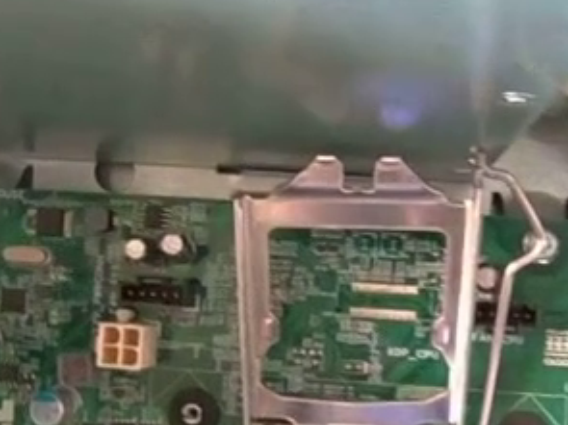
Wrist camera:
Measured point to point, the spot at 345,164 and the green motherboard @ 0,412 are 3.9 in apart.
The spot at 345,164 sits 6.6 in from the camera.
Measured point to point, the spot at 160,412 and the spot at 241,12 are 4.5 in apart.
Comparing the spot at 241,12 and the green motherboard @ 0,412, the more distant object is the green motherboard @ 0,412.
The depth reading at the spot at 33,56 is 4.2 in.
